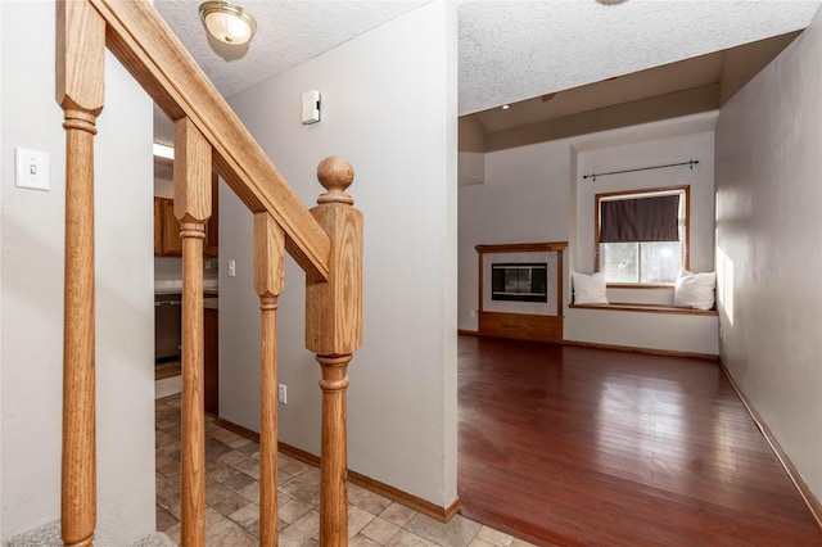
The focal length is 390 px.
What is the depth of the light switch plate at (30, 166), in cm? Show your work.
Endpoints: (31, 149), (31, 189)
Real span ~ 11.8 cm
Apparent span = 189 - 149 = 40 px
Depth = focal length * real span / apparent span = 390 * 11.8 / 40 = 115.0 cm
